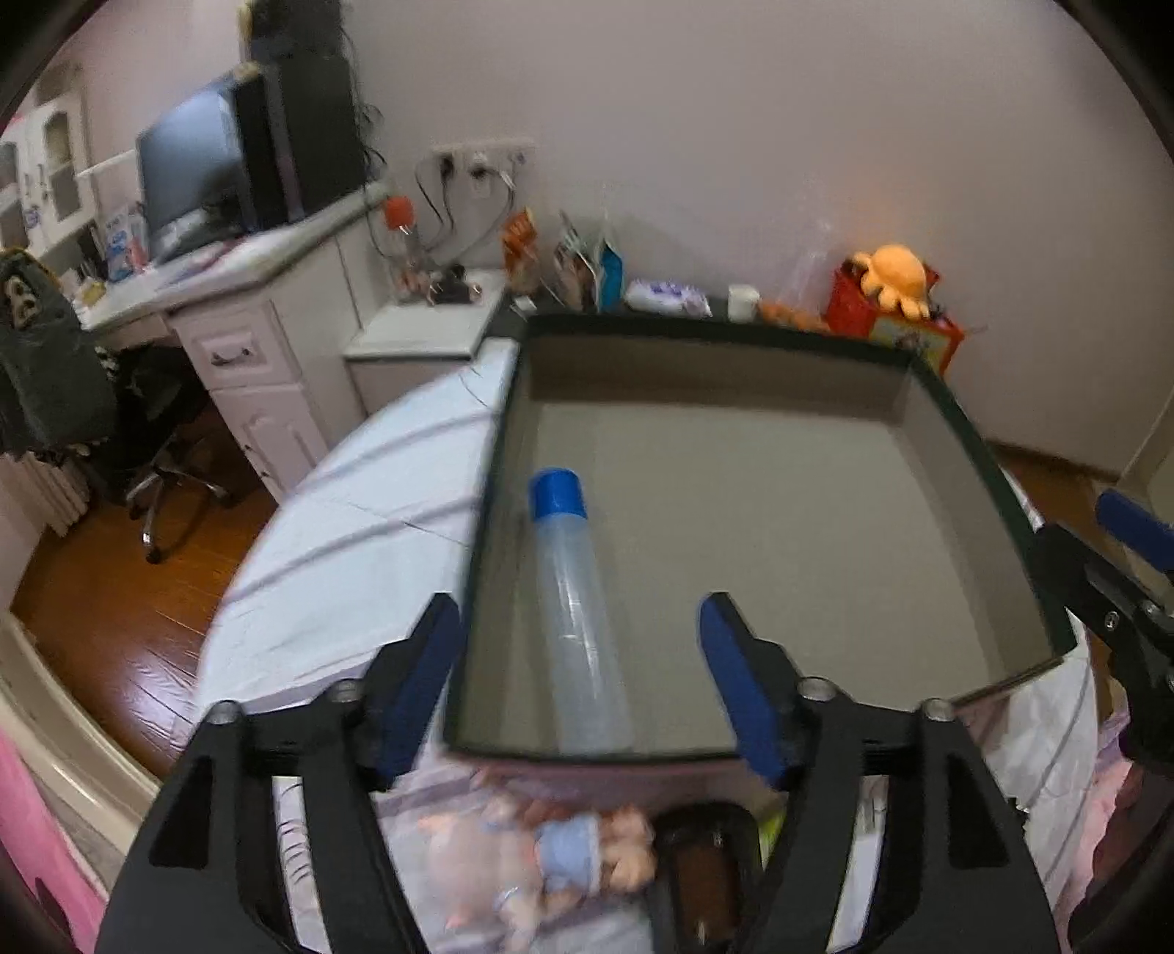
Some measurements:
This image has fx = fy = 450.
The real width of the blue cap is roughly 2.3 cm.
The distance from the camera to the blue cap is 20.3 cm.
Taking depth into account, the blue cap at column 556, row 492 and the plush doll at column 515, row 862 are 15.2 cm apart.
